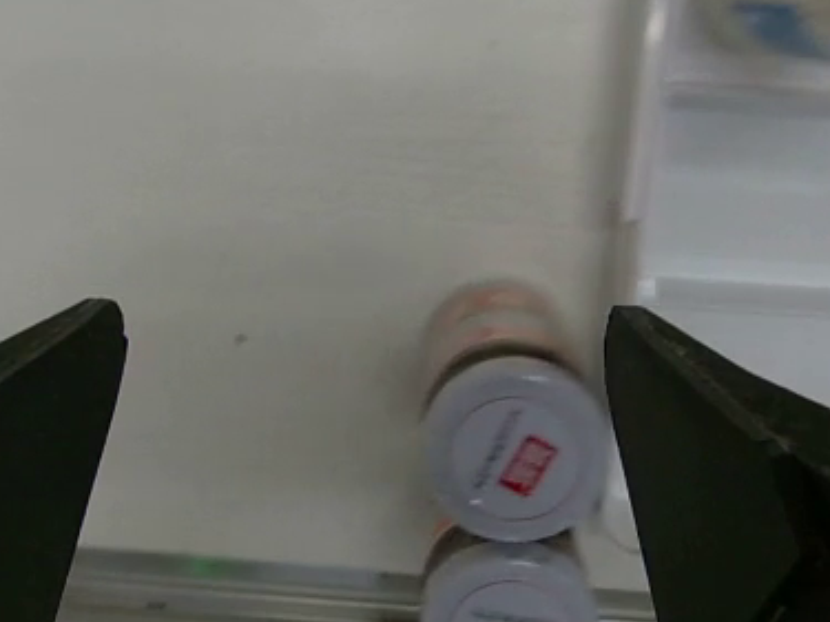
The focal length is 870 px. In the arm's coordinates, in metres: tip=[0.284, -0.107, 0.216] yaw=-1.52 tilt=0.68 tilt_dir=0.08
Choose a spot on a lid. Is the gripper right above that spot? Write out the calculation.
Lid: pixel (519, 439)
Where the gripper would land: (394, 160)
Gap right in the picture ≈ 0.042 m
Gap up in the picture ≈ -0.076 m
Picture right, in the arm's axes = (cos(yaw), sin(yaw)) = (cos(-1.52), sin(-1.52)) = (0.051, -0.999)
Picture up, in the arm's axes = (-sin(yaw), cos(yaw)) = (0.999, 0.051)
Move = gap right × picture right + gap up × picture up = 0.042 × (0.051, -0.999) + (-0.076) × (0.999, 0.051) = (-0.074, -0.046) m
Goal = tip + move = (0.284, -0.107) + (-0.074, -0.046) = (0.210, -0.153) m
Distance to move = √((-0.074)² + (-0.046)²) = 0.087 m
Lined up (within 0.02 m)? 0.087 ≥ 0.02, so no
